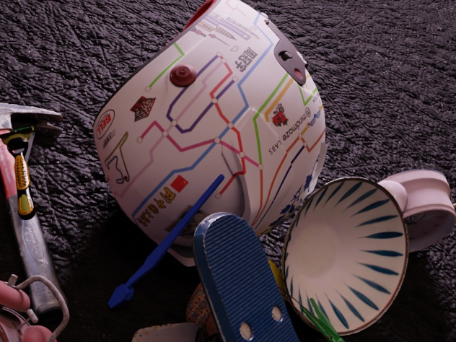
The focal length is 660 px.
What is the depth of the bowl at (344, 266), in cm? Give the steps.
Edges: (344, 177), (344, 335)
Real span ≈ 18.1 cm
Span in the image = 335 - 177 = 158 px
Distance from the camera = focal length · real span / span in the image = 660 · 18.1 / 158 = 75.6 cm
